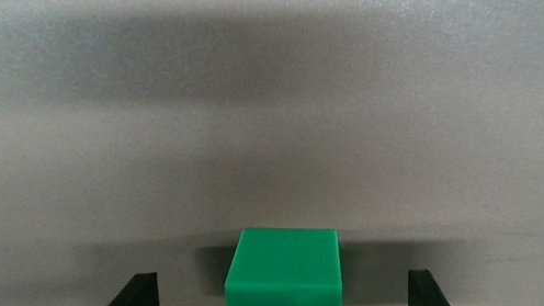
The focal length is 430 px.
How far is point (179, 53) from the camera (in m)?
0.138
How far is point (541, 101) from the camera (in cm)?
14.1
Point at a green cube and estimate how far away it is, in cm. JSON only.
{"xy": [283, 286], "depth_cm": 12.4}
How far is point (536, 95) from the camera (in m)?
0.141
